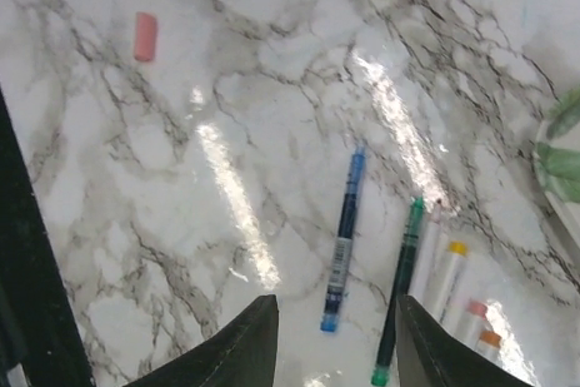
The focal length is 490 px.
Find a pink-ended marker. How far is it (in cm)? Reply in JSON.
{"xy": [145, 21], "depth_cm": 33.7}
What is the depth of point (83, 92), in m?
0.34
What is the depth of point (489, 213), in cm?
29.8
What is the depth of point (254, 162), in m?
0.32
